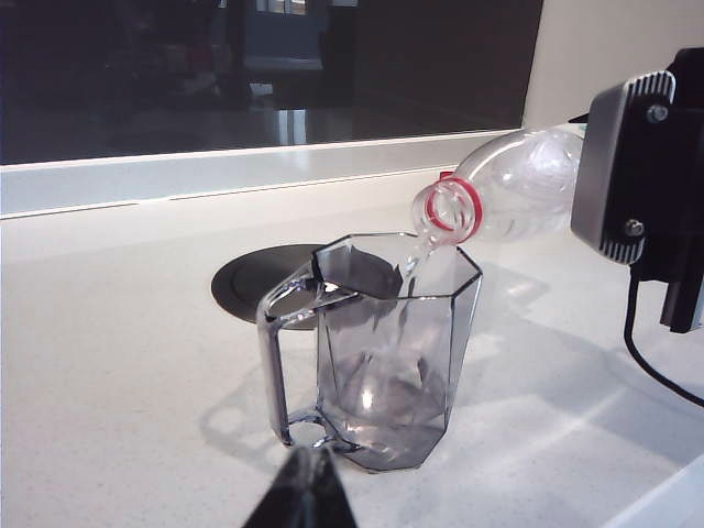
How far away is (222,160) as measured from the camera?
2.225ft

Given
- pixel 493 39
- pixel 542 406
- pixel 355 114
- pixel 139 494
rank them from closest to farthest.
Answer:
pixel 139 494
pixel 542 406
pixel 355 114
pixel 493 39

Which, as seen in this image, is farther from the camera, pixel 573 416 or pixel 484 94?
pixel 484 94

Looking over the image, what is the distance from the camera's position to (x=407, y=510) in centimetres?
23.5

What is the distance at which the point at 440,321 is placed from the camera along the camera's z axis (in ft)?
0.742

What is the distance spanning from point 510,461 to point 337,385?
0.105 meters

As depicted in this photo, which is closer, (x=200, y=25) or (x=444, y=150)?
(x=200, y=25)

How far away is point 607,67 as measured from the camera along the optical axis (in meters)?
0.923

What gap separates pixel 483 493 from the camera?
24.7 centimetres

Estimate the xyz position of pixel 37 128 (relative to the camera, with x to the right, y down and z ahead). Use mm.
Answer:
(-369, -157, 572)

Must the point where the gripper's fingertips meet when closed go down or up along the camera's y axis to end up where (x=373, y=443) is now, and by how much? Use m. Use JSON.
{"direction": "down", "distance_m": 0.053}

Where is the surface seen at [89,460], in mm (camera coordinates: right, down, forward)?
(-138, 99, 254)

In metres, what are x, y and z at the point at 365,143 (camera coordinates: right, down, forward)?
(0.007, -0.194, 0.796)

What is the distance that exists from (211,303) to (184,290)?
3.5cm

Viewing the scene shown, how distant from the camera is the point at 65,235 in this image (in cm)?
52.7

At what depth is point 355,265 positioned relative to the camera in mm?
257

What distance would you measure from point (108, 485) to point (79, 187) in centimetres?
46.1

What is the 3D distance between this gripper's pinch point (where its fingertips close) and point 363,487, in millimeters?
168

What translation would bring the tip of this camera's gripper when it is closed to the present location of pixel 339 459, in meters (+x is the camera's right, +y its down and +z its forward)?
(-0.002, 0.064, 0.167)

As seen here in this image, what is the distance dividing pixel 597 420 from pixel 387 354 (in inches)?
6.11

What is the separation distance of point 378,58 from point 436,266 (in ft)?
1.957

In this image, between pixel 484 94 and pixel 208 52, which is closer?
pixel 208 52

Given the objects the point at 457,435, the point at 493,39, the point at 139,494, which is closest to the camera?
the point at 139,494

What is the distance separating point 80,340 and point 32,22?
39.3cm

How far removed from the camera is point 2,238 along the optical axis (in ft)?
1.695

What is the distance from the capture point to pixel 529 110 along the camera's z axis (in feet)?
3.199

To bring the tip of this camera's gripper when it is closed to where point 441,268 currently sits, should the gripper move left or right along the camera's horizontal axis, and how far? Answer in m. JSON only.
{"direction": "right", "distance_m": 0.051}
